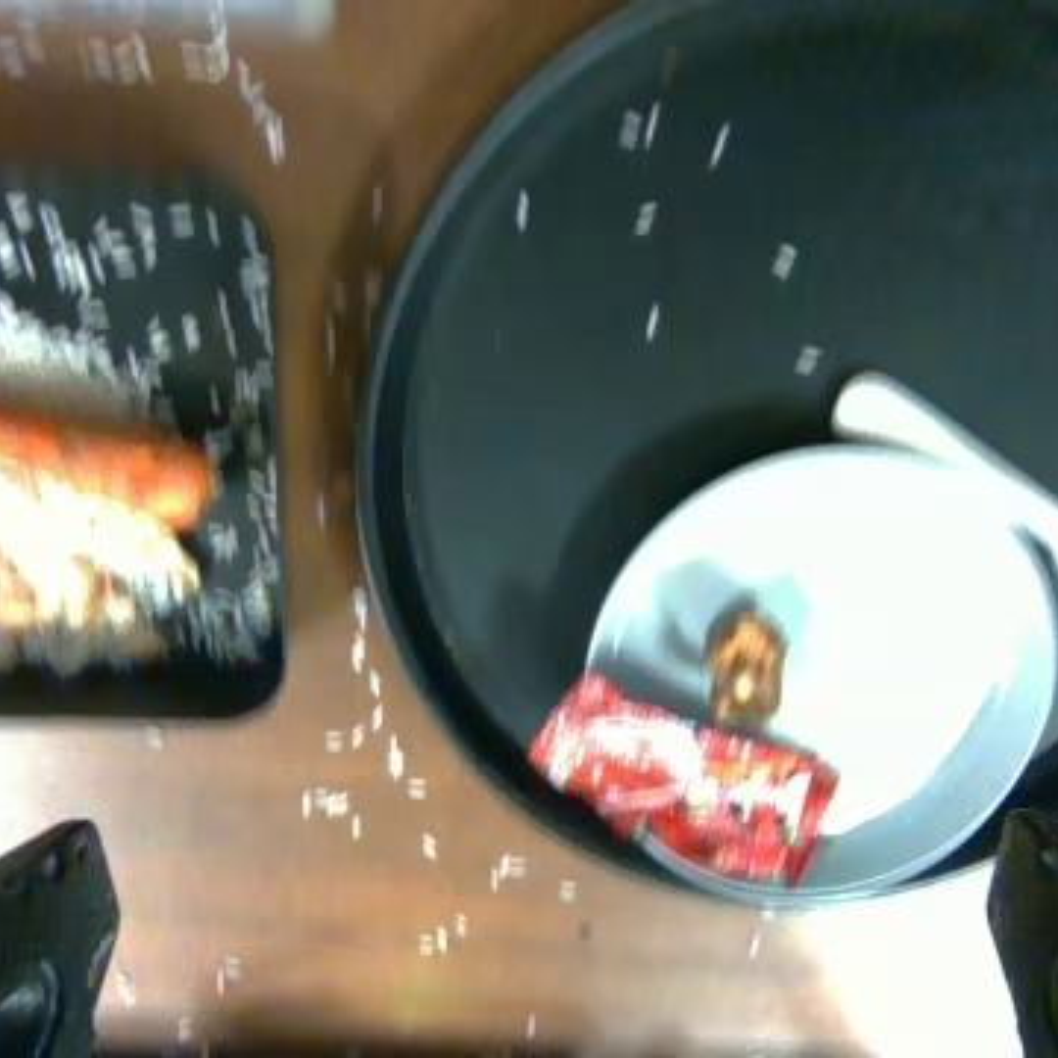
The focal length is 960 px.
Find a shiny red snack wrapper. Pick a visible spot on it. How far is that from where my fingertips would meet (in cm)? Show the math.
Where the fingertips would meet: pixel (552, 868), depth ≈ 9.5 cm
Shiny red snack wrapper: pixel (706, 789), depth ≈ 37.9 cm
Ahead = object depth - fingertip depth = 37.9 - 9.5 = 28.4 cm
Right of the fingertips ≈ 5.9 cm
Down from the fingertips ≈ 6.9 cm
Distance = √(ahead² + right² + down²) = √(28.4² + 5.9² + 6.9²) = 29.8 cm
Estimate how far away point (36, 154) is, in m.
0.325
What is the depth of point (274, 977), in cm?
41.5
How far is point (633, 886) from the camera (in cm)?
41.6
